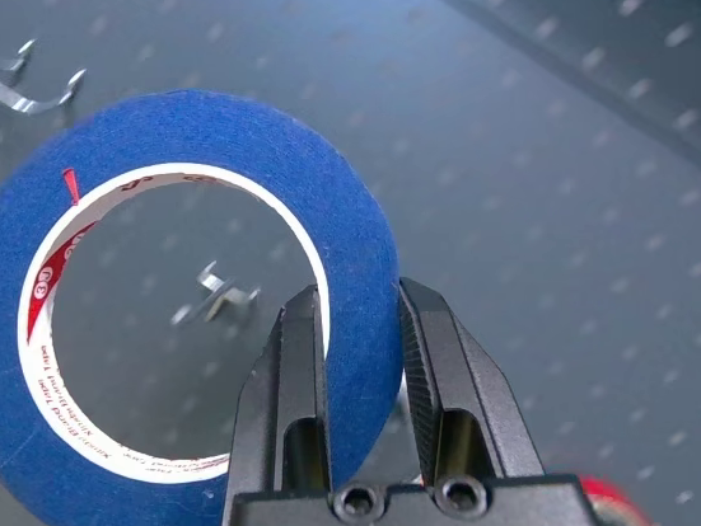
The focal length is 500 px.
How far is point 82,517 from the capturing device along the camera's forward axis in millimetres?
117

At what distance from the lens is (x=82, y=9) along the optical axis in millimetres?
237

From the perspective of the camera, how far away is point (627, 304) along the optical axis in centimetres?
27.9

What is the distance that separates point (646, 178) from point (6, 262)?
0.284m

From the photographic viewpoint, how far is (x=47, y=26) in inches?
9.41

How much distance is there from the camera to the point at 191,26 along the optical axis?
0.801 ft

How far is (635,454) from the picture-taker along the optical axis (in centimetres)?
30.2

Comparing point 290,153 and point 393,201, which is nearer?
point 290,153

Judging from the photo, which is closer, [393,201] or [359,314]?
[359,314]

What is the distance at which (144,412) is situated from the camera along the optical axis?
0.299m

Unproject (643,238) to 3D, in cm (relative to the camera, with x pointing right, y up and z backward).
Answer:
(15.7, 1.3, -27.2)

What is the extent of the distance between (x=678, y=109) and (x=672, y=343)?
127 millimetres

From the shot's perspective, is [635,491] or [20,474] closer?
[20,474]

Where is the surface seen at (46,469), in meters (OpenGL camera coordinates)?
(-0.074, -0.050, -0.117)

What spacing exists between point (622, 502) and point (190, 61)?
35.6 centimetres

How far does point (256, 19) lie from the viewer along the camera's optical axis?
24.4cm

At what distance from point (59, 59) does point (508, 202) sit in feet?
0.784
